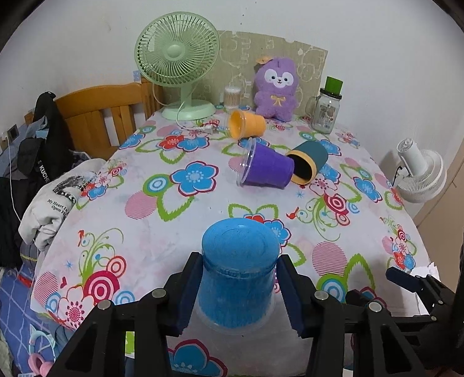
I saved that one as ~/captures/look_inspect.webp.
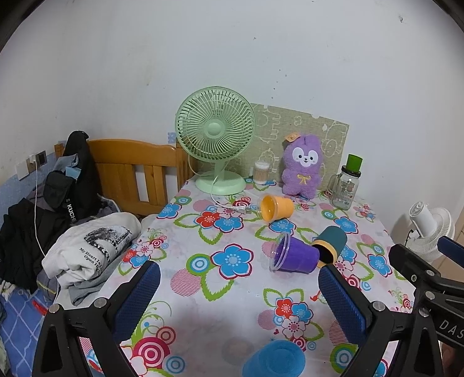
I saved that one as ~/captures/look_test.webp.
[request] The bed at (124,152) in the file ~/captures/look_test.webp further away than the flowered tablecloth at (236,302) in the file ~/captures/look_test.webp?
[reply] yes
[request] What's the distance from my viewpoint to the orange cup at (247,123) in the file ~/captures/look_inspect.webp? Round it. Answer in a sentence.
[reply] In camera coordinates, the orange cup at (247,123) in the file ~/captures/look_inspect.webp has a depth of 40 cm.
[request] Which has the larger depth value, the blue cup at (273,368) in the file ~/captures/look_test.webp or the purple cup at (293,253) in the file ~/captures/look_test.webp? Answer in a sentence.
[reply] Between the purple cup at (293,253) in the file ~/captures/look_test.webp and the blue cup at (273,368) in the file ~/captures/look_test.webp, the one that lies farther from the camera is the purple cup.
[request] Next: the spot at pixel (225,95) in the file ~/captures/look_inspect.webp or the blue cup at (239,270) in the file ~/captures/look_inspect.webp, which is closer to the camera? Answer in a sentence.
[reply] Comparing the spot at pixel (225,95) in the file ~/captures/look_inspect.webp and the blue cup at (239,270) in the file ~/captures/look_inspect.webp, the smaller distance from the camera belongs to the blue cup at (239,270) in the file ~/captures/look_inspect.webp.
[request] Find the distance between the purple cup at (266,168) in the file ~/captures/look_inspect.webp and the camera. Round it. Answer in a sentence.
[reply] The depth of the purple cup at (266,168) in the file ~/captures/look_inspect.webp is 29 cm.
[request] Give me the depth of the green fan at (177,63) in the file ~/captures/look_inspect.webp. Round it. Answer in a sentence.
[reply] The depth at the green fan at (177,63) in the file ~/captures/look_inspect.webp is 38 cm.
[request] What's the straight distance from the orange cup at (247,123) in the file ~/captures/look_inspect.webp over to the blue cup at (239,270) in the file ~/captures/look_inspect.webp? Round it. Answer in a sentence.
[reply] The vector from the orange cup at (247,123) in the file ~/captures/look_inspect.webp to the blue cup at (239,270) in the file ~/captures/look_inspect.webp has a length of 36 cm.
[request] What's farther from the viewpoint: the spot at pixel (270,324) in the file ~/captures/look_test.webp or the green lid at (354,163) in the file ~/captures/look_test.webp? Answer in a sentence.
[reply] Given the spot at pixel (270,324) in the file ~/captures/look_test.webp and the green lid at (354,163) in the file ~/captures/look_test.webp, the farther one from the lens is the green lid at (354,163) in the file ~/captures/look_test.webp.
